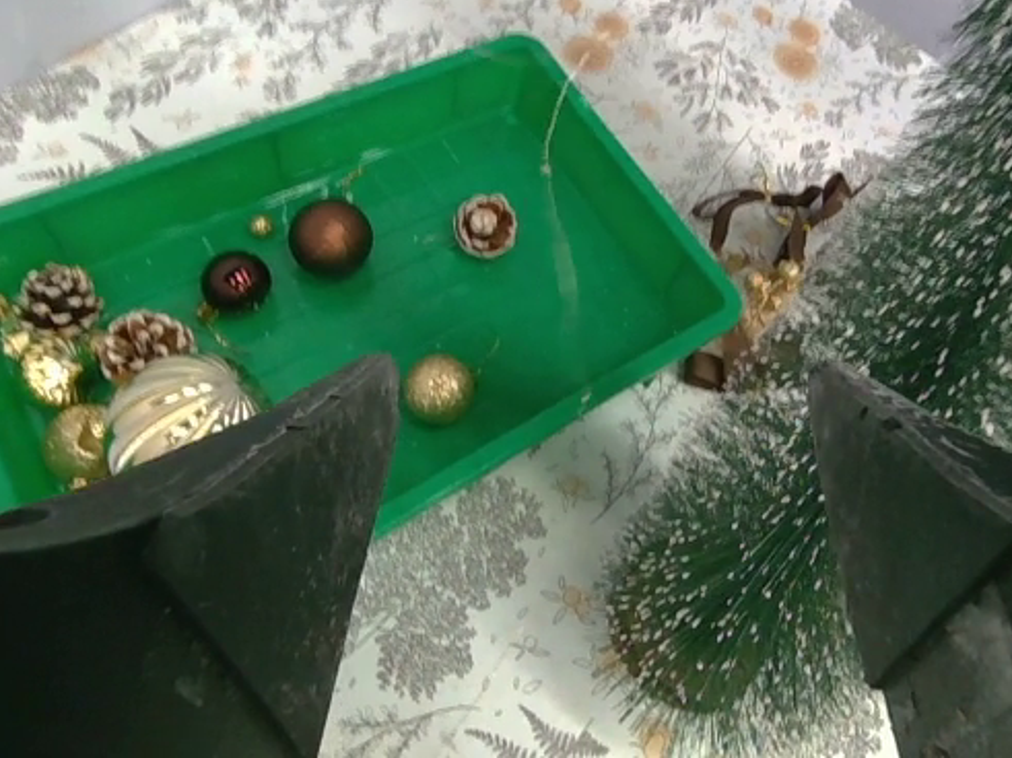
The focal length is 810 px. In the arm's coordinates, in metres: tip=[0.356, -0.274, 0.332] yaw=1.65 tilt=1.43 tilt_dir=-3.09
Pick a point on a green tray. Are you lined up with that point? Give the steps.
Green tray: pixel (602, 293)
Going straight down, the gripper lands at: (471, 629)
Gap right in the image ~ 0.064 m
Gap up in the image ~ 0.205 m
Image right, in the arm's axes = (cos(yaw), sin(yaw)) = (cos(1.65), sin(1.65)) = (-0.079, 0.997)
Image up, in the arm's axes = (-sin(yaw), cos(yaw)) = (-0.997, -0.079)
Move = gap right * image right + gap up * image up = 0.064 * (-0.079, 0.997) + 0.205 * (-0.997, -0.079) = (-0.209, 0.048) m
Target = tip + move = (0.356, -0.274) + (-0.209, 0.048) = (0.147, -0.226) m
Distance to move = sqrt((-0.209)**2 + 0.048**2) = 0.214 m
Lined up (within 0.02 m)? 0.214 >= 0.02, so no
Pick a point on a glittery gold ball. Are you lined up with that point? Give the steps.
Glittery gold ball: pixel (437, 386)
Going straight down, the gripper lands at: (471, 629)
Gap right in the image ~ -0.032 m
Gap up in the image ~ 0.115 m
Image right, in the arm's axes = (cos(yaw), sin(yaw)) = (cos(1.65), sin(1.65)) = (-0.079, 0.997)
Image up, in the arm's axes = (-sin(yaw), cos(yaw)) = (-0.997, -0.079)
Move = gap right * image right + gap up * image up = -0.032 * (-0.079, 0.997) + 0.115 * (-0.997, -0.079) = (-0.112, -0.041) m
Target = tip + move = (0.356, -0.274) + (-0.112, -0.041) = (0.244, -0.315) m
Distance to move = sqrt((-0.112)**2 + (-0.041)**2) = 0.119 m
Lined up (within 0.02 m)? 0.119 >= 0.02, so no
